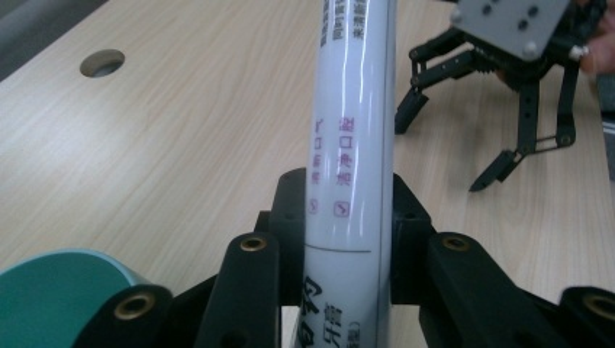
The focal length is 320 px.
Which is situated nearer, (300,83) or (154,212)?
(154,212)

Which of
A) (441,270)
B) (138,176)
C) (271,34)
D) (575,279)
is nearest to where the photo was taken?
(441,270)

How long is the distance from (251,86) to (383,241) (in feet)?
0.957

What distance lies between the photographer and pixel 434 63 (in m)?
0.332

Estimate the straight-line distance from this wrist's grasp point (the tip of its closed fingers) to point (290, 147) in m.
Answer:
0.181

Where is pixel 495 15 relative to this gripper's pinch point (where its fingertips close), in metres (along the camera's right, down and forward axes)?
(0.101, -0.101, 0.070)

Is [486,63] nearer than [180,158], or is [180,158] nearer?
[486,63]

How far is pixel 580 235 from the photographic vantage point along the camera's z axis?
0.774ft

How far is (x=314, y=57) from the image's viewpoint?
358 millimetres

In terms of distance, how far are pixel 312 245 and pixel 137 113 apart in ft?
1.011

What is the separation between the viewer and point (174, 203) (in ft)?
0.859

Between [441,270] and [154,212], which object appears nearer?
[441,270]

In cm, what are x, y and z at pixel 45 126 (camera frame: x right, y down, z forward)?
(-26.1, -4.7, 31.1)

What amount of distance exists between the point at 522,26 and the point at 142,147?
308 millimetres

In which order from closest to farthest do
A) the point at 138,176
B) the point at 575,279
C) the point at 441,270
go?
the point at 441,270, the point at 575,279, the point at 138,176

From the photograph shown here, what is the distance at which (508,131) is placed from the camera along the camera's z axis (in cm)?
29.3

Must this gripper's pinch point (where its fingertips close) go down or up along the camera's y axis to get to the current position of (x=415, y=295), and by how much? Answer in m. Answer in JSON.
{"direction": "down", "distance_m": 0.023}

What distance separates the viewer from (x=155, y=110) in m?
0.319

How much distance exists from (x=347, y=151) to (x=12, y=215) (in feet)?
1.039

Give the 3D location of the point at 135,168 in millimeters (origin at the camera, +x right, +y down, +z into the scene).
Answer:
(-155, -5, 281)

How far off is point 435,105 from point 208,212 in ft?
0.781

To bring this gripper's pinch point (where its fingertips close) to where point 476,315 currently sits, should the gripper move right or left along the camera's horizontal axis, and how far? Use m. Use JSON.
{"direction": "right", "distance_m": 0.018}

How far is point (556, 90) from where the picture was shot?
320 mm

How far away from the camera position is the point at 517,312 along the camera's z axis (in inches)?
2.06

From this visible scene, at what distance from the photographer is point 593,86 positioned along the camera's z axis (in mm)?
323

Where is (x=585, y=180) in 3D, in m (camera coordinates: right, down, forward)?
(0.232, 0.005, 0.261)

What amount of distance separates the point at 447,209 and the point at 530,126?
82mm
